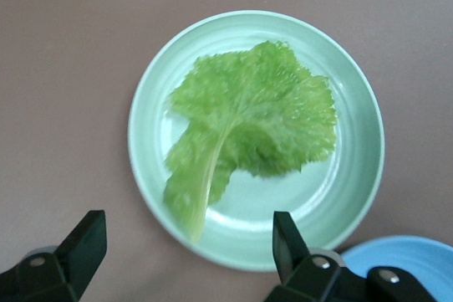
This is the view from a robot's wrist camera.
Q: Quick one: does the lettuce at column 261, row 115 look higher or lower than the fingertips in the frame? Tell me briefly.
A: The lettuce at column 261, row 115 is higher in the frame.
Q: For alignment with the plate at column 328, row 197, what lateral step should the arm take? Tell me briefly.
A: 10.3 centimetres right or so.
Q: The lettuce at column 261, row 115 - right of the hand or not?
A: Yes
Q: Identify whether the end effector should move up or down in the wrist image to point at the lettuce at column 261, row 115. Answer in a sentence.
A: The gripper should go up.
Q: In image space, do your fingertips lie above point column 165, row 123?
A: No.
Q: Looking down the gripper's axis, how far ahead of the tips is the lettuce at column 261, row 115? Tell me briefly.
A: 8.5 centimetres forward.
